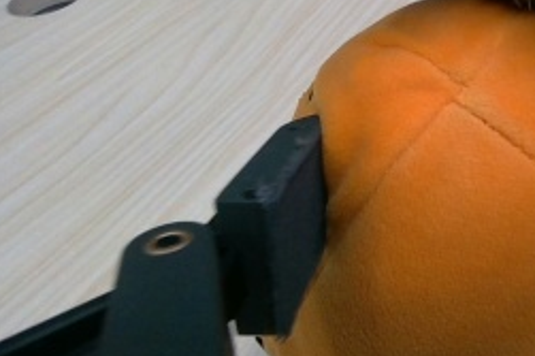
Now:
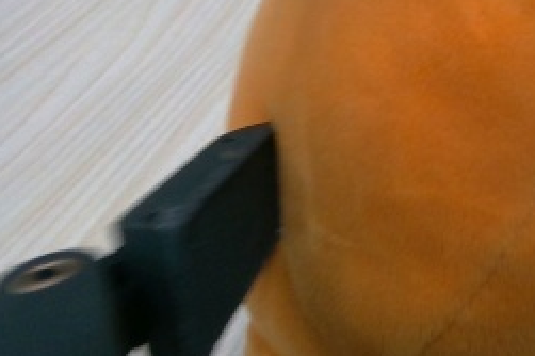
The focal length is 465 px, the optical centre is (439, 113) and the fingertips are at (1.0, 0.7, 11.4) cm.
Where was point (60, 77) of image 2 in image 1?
[111, 105]
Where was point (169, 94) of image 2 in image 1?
[207, 131]
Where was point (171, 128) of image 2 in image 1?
[208, 162]
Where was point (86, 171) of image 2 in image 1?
[131, 193]
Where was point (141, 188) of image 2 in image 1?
[180, 212]
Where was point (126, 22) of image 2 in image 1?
[172, 60]
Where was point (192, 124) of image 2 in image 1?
[226, 161]
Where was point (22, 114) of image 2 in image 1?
[76, 134]
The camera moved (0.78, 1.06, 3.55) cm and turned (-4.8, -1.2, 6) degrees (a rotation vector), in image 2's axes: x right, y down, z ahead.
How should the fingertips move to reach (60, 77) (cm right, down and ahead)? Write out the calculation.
In image 1: (111, 105)
Lens distortion: small
Corrected for the turn = (111, 105) rotated by (4.8, 1.2, -6) degrees = (124, 100)
Parallax in x = 124 - 60 = 64 px
Pixels from centre = 124 - 439 = -315 px
Depth = (focal length × move right - pixels from centre × move ahead) / parallax = (465 × 0.78 - (-315) × 3.55) / 64 = (362.7 - (-1118.25)) / 64 = 1480.95 / 64 = 23.1 cm
Right of the camera ≈ -19.1 cm
Down from the camera ≈ -1.8 cm
Offset = (right, down, depth) - fingertips = (-19.1, -1.8, 23.1) - (1.0, 0.7, 11.4) = (-20.1, -2.5, 11.7) cm
Between the fingers? no
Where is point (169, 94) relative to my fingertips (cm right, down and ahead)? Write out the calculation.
In image 1: (207, 131)
Lens distortion: small
Corrected for the turn = (207, 131) rotated by (4.8, 1.2, -6) degrees = (221, 115)
Parallax in x = 221 - 169 = 52 px
Pixels from centre = 221 - 439 = -218 px
Depth = (focal length × move right - pixels from centre × move ahead) / parallax = (465 × 0.78 - (-218) × 3.55) / 52 = (362.7 - (-773.9)) / 52 = 1136.6 / 52 = 21.9 cm
Right of the camera = (x - centre x) × depth / focal length = (169 - 439) × 21.9 / 465 = -12.7 cm
Down from the camera = (y - centre y) × depth / focal length = (94 - 113) × 21.9 / 465 = -0.9 cm
Offset = (right, down, depth) - fingertips = (-12.7, -0.9, 21.9) - (1.0, 0.7, 11.4) = (-13.7, -1.6, 10.5) cm
Between the fingers? no
